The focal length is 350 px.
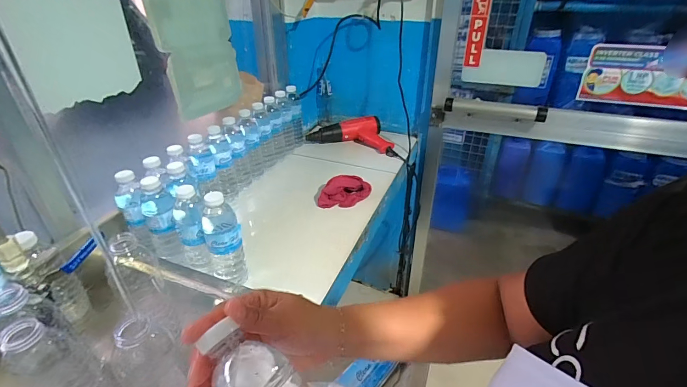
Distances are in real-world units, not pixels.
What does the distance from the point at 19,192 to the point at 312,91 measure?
36.01 inches

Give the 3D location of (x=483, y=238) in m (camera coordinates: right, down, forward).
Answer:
(0.853, 0.276, 2.138)

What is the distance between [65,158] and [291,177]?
1.916ft

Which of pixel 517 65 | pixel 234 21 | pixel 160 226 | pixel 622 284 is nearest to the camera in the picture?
pixel 622 284

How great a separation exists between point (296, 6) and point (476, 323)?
1.20 meters

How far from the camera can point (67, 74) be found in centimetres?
58.9

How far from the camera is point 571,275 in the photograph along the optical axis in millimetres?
292

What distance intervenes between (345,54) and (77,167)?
0.90 m

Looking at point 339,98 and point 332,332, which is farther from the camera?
point 339,98

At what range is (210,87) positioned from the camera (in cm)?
87.5

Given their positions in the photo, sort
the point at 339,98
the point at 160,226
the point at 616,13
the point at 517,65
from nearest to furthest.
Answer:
the point at 160,226, the point at 517,65, the point at 339,98, the point at 616,13

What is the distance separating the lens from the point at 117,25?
2.106 ft

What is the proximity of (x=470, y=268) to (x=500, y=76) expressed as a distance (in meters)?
1.27

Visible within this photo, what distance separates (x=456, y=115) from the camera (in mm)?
1116

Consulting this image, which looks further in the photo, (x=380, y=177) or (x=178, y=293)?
(x=380, y=177)

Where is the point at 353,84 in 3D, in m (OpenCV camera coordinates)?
(0.037, -0.408, 1.318)

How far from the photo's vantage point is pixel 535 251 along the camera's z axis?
210.0cm

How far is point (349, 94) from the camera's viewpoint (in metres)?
1.34

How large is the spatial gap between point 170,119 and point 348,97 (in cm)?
71.8

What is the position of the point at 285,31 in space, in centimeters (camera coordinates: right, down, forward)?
(-18.3, -51.1, 110.7)

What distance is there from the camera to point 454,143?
2.04 metres

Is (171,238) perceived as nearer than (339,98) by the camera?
Yes

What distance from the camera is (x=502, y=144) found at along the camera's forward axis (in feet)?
6.39
